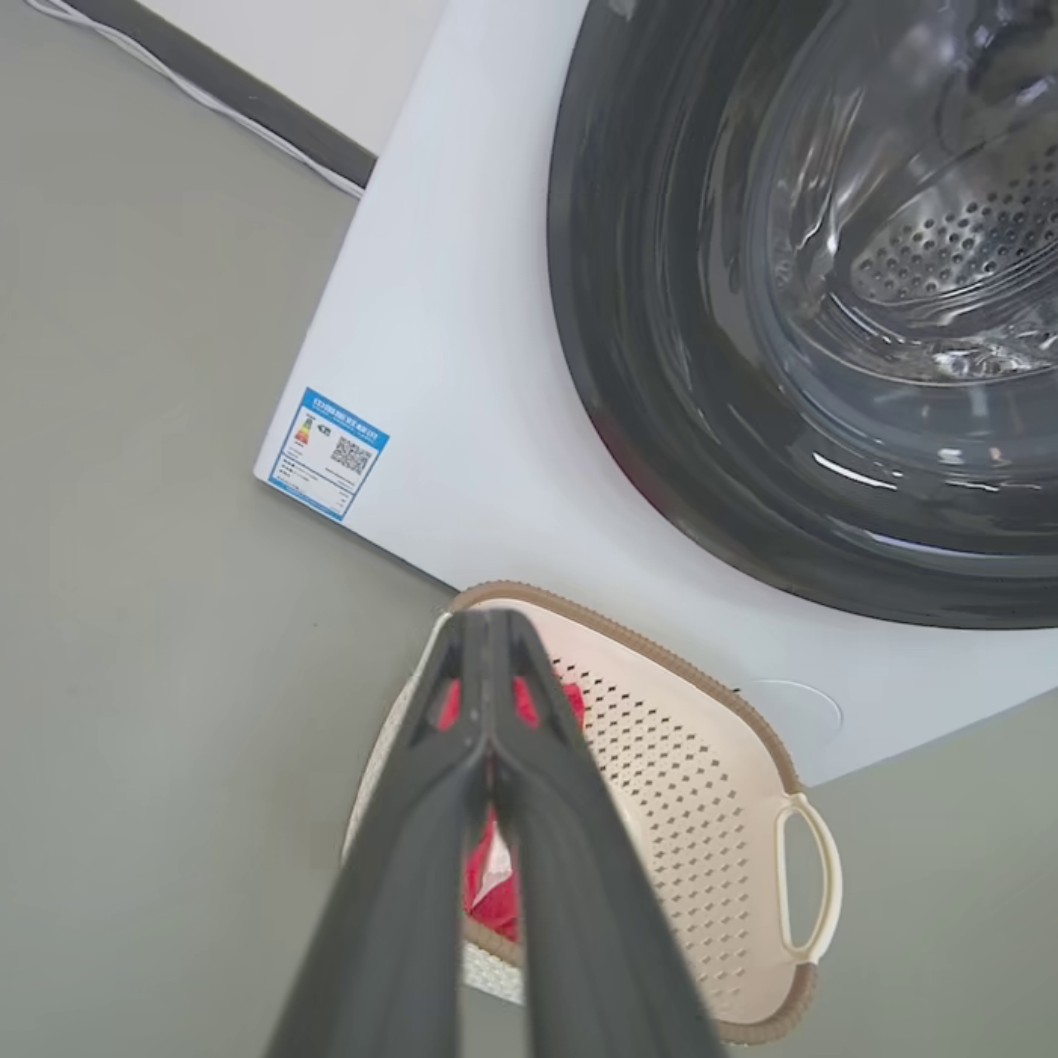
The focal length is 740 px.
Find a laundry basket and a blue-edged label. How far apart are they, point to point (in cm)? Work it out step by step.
Laundry basket: pixel (687, 749), depth ~ 56.7 cm
Blue-edged label: pixel (331, 447), depth ~ 55.6 cm
Offset across the image ~ 35.6 cm
Depth offset = 56.7 - 55.6 = 1.1 cm
Total distance = sqrt(offset across the image**2 + depth offset**2) = sqrt(35.6**2 + 1.1**2) = 35.6 cm
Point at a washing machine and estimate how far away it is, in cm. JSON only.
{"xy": [888, 334], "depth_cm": 43.1}
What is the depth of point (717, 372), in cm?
42.4
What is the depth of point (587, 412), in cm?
44.7
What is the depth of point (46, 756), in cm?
44.0
